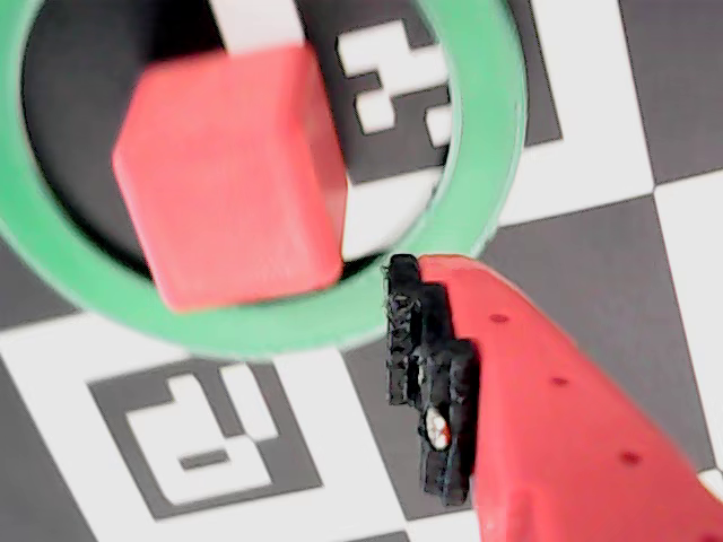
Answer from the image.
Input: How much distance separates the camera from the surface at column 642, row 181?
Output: About 20.3 cm.
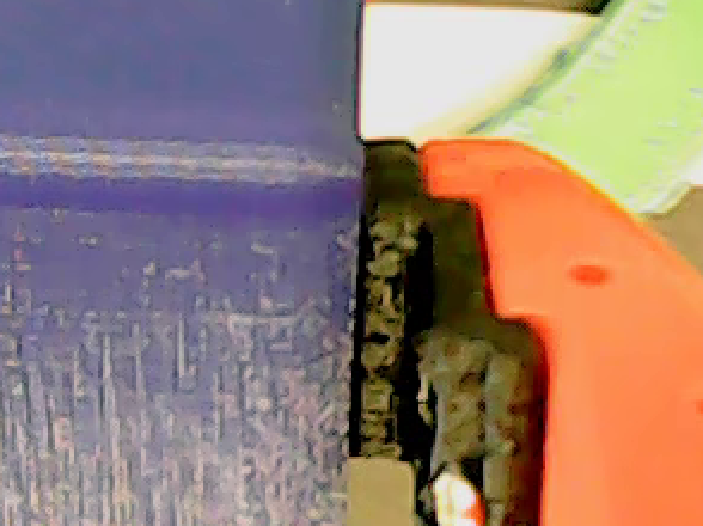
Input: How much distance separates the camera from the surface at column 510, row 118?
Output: About 7.9 cm.
